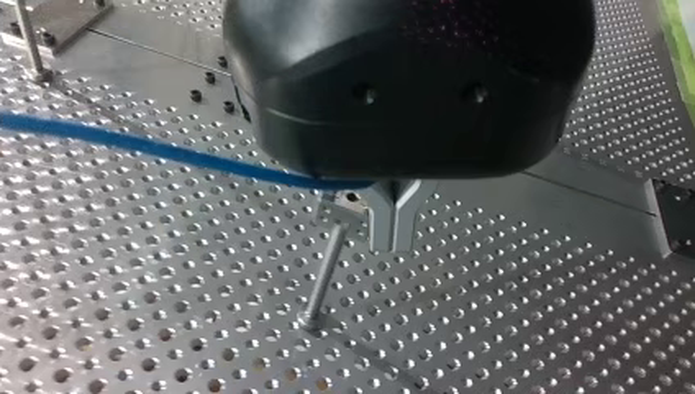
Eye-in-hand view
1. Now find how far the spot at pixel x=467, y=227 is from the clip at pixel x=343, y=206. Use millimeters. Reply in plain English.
I get 207 mm.
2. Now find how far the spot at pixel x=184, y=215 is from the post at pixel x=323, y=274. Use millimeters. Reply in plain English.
I get 135 mm.
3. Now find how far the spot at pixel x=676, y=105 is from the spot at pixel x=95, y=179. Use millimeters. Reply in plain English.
I get 668 mm.
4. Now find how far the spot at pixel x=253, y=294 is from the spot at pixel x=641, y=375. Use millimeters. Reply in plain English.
I get 285 mm.
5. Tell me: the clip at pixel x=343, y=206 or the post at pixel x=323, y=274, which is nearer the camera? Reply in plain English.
The clip is closer.
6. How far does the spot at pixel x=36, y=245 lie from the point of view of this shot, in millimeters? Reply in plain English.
Depth: 323 mm.
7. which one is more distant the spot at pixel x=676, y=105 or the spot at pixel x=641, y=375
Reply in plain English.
That would be the spot at pixel x=676, y=105.
